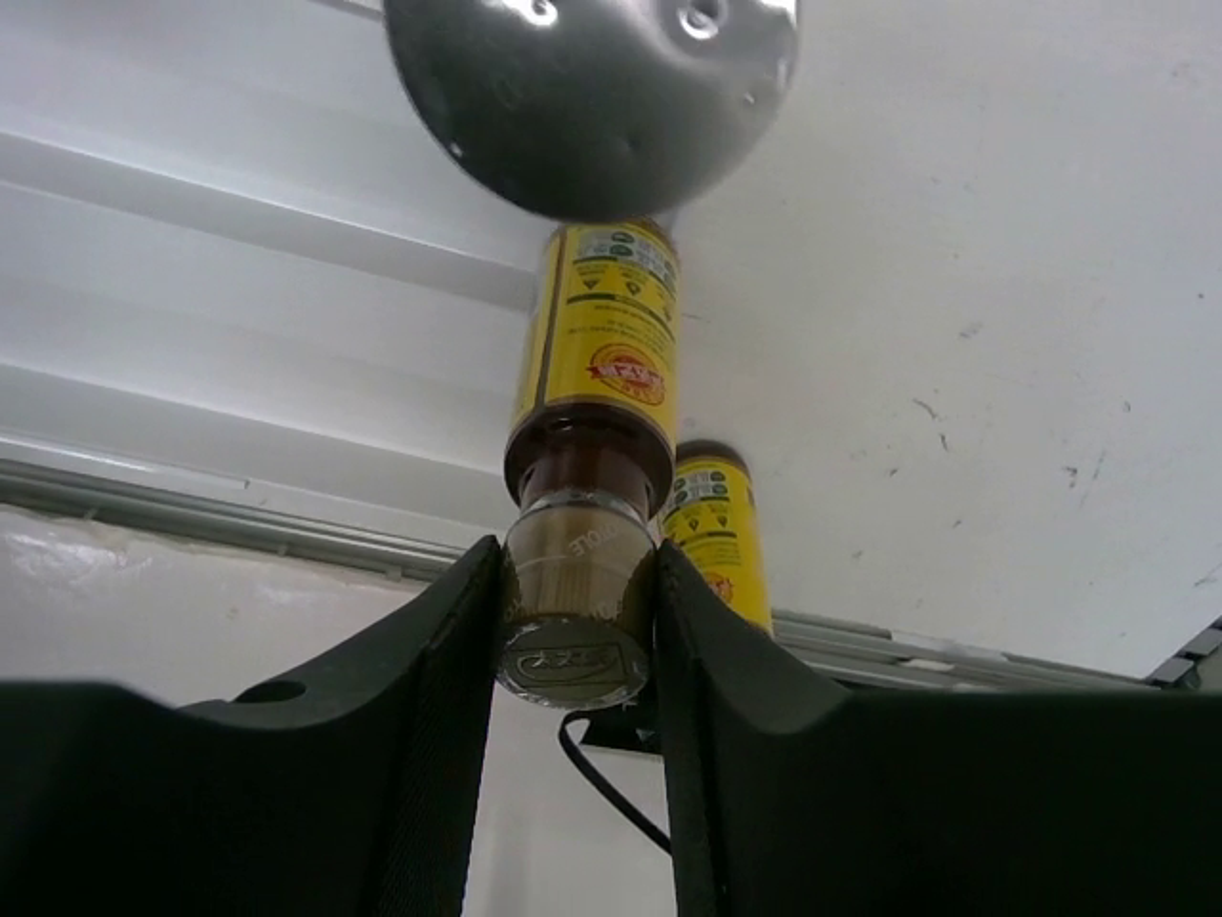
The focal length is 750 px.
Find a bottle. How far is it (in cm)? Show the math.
Position in the image: (592, 440)
Endpoints: (505, 457), (672, 468)
Span in the image = sqrt((672 - 505)^2 + (468 - 457)^2) = 167 px
Actual span ≈ 3.6 cm
Depth = focal length * actual span / span in the image = 750 * 3.6 / 167 = 16.2 cm
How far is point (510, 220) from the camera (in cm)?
26.8
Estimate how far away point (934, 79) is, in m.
0.242
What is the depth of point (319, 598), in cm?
40.0
